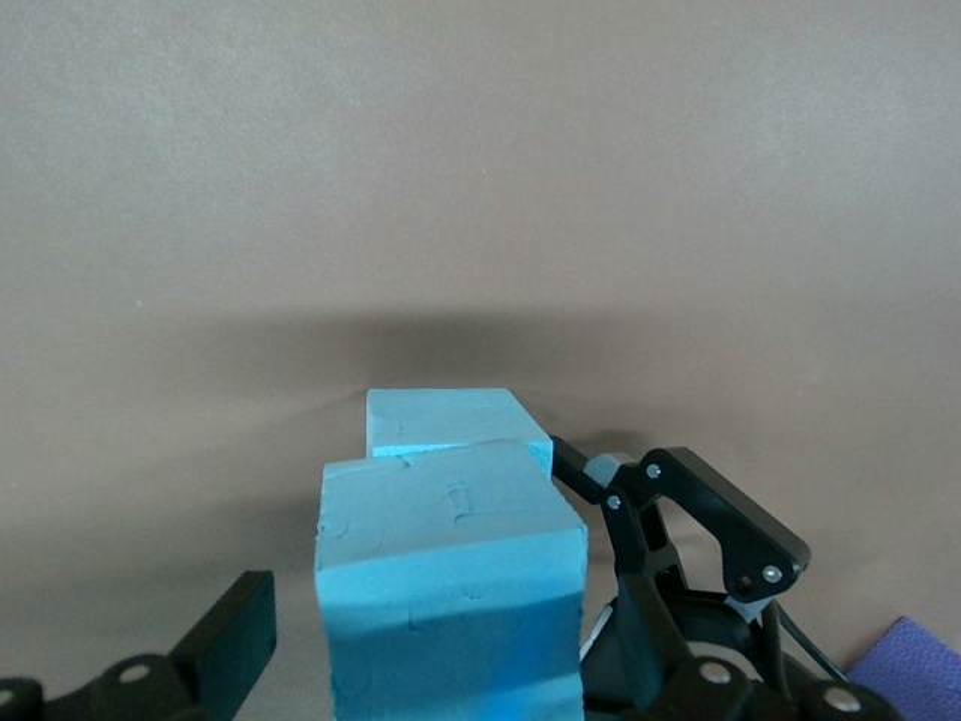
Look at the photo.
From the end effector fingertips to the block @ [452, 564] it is 40 millimeters.
